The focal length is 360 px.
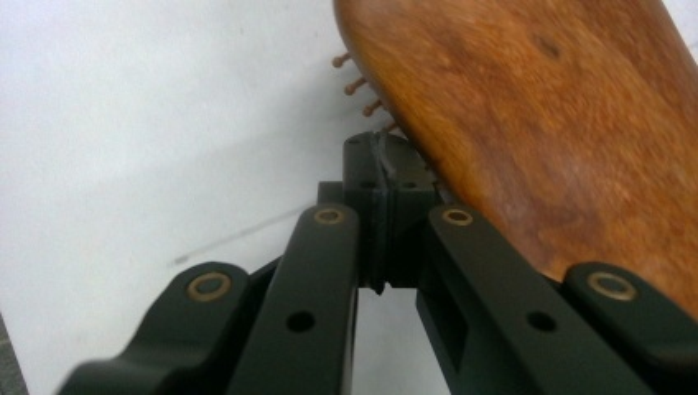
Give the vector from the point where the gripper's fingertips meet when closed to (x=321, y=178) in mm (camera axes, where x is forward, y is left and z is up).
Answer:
(15, 14, 2)

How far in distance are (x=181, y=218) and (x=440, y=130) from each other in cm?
8.5

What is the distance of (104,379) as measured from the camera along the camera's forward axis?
0.140 feet

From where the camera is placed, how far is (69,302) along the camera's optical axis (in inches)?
4.36

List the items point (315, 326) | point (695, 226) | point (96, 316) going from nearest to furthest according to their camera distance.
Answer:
point (315, 326), point (695, 226), point (96, 316)

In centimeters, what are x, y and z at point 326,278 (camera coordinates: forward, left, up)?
(6.2, 0.4, -1.4)

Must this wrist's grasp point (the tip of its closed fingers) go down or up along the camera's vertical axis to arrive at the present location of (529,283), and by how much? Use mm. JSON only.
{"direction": "down", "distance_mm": 19}

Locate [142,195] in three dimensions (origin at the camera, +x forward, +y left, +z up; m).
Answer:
(0.116, 0.067, 0.001)

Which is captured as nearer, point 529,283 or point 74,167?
point 529,283

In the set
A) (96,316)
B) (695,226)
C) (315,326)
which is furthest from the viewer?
(96,316)

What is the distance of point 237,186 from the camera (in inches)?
4.69

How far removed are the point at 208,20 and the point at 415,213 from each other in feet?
0.326

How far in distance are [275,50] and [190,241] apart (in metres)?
0.071

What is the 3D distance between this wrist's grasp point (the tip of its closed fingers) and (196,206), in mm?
56

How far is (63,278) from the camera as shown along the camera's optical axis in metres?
0.111

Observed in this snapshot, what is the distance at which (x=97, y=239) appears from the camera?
11.3cm

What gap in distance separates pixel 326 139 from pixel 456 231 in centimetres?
6.3

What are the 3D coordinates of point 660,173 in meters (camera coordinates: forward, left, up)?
(0.084, -0.074, 0.006)

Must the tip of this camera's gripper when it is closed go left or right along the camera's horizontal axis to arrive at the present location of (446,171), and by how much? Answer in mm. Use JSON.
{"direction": "right", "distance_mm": 19}

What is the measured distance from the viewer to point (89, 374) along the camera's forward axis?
0.043 metres

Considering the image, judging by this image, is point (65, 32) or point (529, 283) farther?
point (65, 32)

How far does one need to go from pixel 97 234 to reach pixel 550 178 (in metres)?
0.133

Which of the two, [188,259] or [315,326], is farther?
[188,259]

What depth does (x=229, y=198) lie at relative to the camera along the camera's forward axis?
0.119m

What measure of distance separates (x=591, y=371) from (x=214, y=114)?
0.389 feet

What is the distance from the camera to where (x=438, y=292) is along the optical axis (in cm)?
8.0

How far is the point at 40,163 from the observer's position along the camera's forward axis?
11.4 centimetres
